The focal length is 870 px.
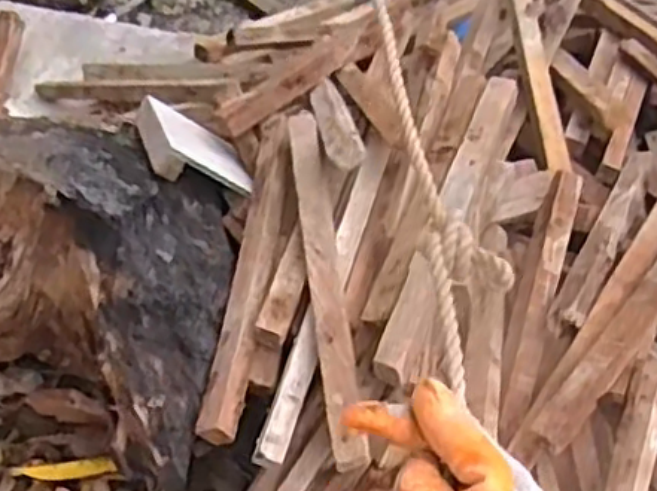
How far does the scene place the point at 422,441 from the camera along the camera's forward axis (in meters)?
0.432

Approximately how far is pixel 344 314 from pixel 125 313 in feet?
1.181

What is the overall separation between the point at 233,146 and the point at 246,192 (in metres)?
0.153

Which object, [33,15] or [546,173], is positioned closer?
[546,173]

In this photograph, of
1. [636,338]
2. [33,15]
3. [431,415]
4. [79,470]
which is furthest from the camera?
[33,15]

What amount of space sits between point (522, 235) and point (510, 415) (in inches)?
16.12

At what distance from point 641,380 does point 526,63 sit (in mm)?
823

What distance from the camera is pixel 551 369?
4.616 ft

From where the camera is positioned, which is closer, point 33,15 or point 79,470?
point 79,470

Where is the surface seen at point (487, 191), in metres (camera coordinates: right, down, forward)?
(0.296, -0.100, 1.603)

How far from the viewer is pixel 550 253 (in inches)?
58.27

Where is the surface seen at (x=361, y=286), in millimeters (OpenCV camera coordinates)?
(57, 71, 1482)

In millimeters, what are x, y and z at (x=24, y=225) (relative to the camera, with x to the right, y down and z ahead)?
(-497, -28, 1509)

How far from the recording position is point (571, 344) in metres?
1.407

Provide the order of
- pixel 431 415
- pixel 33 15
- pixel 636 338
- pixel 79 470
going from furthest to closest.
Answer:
pixel 33 15 > pixel 79 470 > pixel 636 338 > pixel 431 415

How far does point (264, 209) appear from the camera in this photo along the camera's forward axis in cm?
162.6

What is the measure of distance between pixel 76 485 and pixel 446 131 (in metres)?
0.944

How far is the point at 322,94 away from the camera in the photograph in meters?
1.850

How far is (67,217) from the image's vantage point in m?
1.508

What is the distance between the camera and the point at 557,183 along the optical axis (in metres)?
1.528

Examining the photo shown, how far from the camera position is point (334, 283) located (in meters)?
1.467

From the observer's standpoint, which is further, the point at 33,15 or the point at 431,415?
the point at 33,15

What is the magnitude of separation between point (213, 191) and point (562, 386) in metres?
0.780
